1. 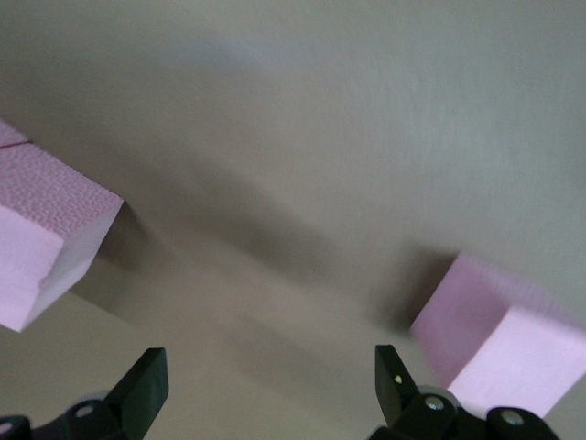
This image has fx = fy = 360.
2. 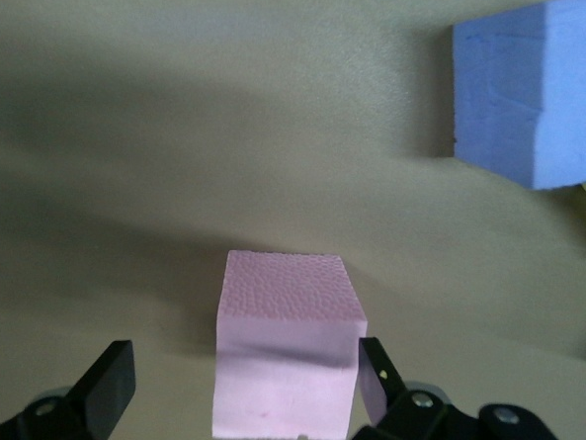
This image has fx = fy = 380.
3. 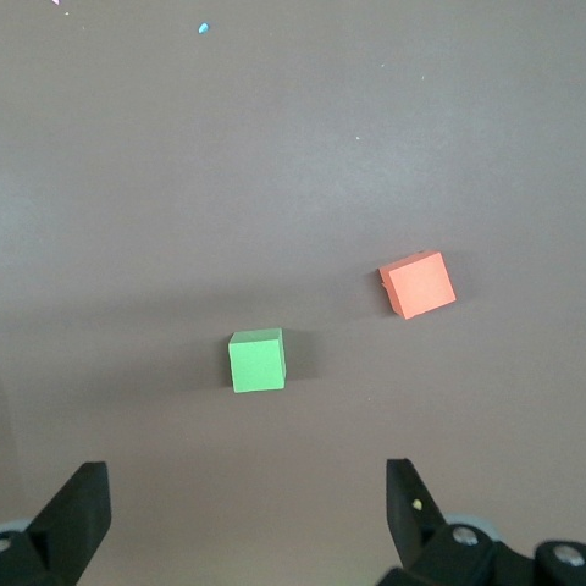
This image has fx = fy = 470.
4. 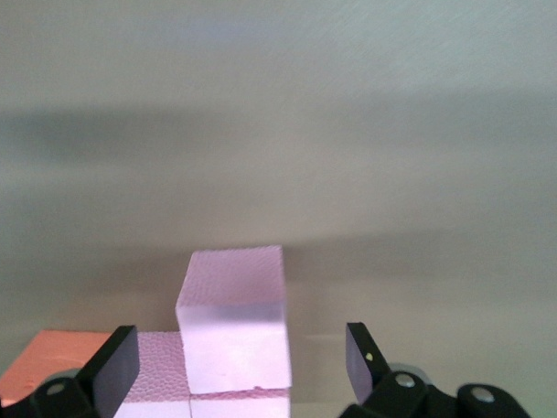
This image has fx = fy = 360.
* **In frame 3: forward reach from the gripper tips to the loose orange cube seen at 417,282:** 37.1 cm.
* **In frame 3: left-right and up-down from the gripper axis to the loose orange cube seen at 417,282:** Right: 16.9 cm, up: 3.1 cm.
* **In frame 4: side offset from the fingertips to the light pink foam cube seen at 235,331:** Left: 0.6 cm.
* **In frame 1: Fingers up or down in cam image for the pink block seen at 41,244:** Up.
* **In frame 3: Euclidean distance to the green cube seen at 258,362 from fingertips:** 38.6 cm.
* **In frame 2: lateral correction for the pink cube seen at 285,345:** Right.
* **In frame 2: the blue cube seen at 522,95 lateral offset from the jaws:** Right: 9.9 cm.
